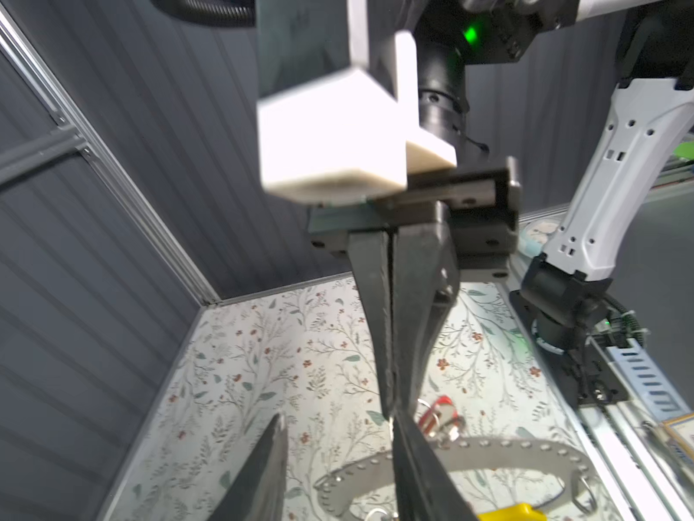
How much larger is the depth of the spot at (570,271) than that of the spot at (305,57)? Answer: 29.6 cm.
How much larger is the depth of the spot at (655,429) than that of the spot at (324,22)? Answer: 28.8 cm.
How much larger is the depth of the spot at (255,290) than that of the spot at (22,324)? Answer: 41.4 cm.
